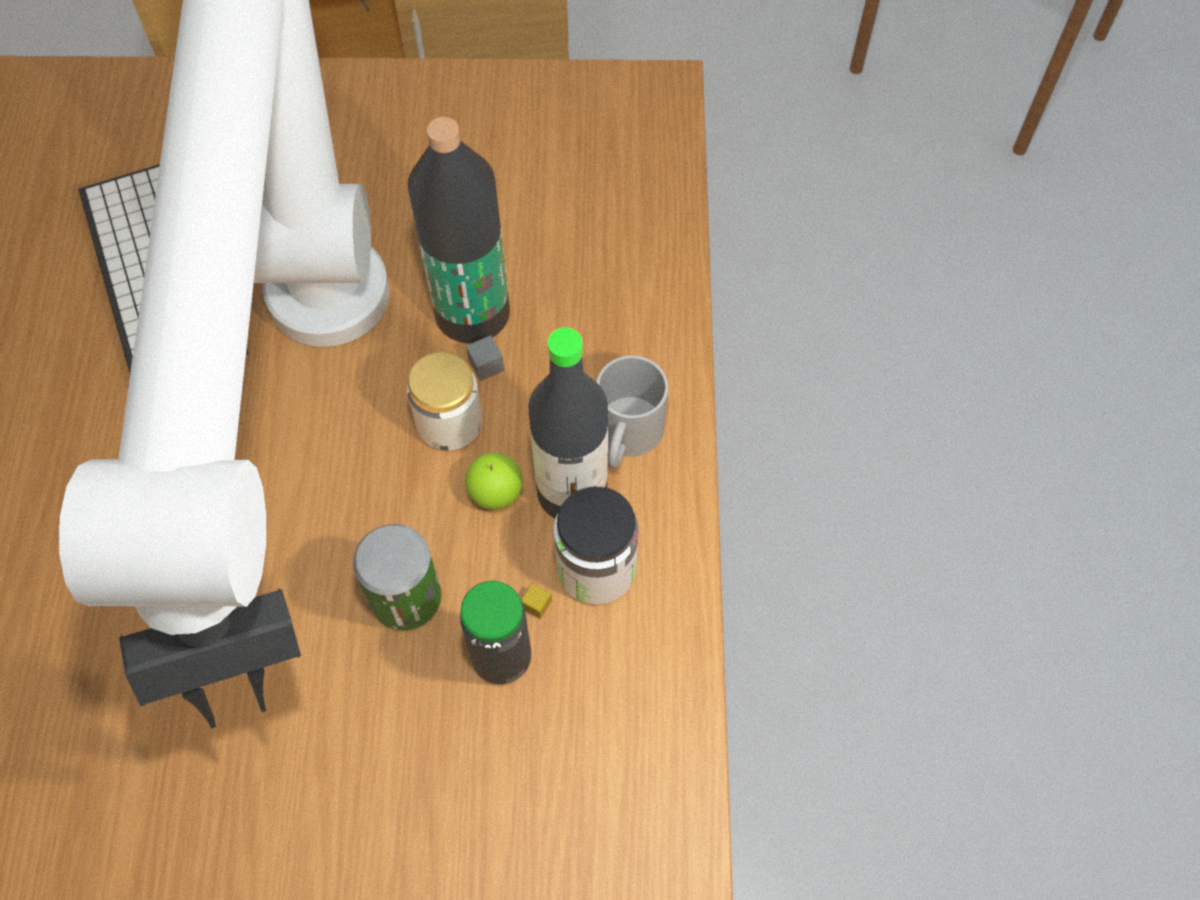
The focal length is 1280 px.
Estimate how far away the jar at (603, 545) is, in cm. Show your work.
True size ≈ 7.9 cm
Edge pixels: (555, 545), (637, 545)
Size in the image = 637 - 555 = 82 px
Distance = focal length · true size / size in the image = 1280 · 7.9 / 82 = 123.3 cm
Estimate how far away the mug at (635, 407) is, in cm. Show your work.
True size ≈ 10.7 cm
Edge pixels: (629, 356), (642, 454)
Size in the image = √((642 - 629)² + (454 - 356)²) = 99 px
Distance = focal length · true size / size in the image = 1280 · 10.7 / 99 = 138.3 cm
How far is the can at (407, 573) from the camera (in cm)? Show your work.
True size ≈ 7.0 cm
Edge pixels: (362, 589), (433, 565)
Size in the image = √((433 - 362)² + (589 - 565)²) = 75 px
Distance = focal length · true size / size in the image = 1280 · 7.0 / 75 = 119.5 cm
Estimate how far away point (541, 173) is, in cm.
158.0
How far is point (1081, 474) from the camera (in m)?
2.261
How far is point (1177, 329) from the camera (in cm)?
239.9
